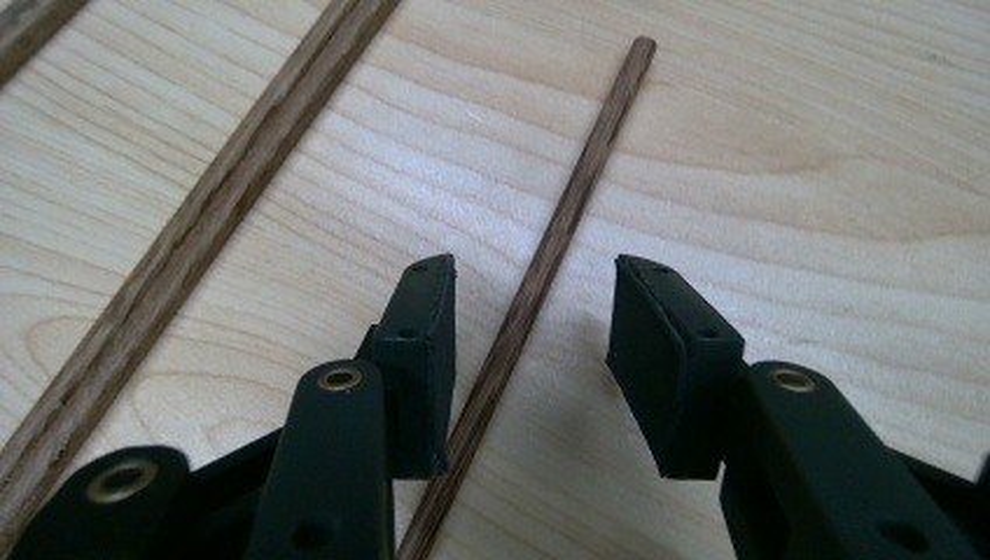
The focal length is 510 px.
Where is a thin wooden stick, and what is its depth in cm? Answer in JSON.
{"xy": [73, 402], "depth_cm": 11.0}
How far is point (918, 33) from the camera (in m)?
0.146
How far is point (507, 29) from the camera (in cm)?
14.6
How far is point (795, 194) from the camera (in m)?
0.128
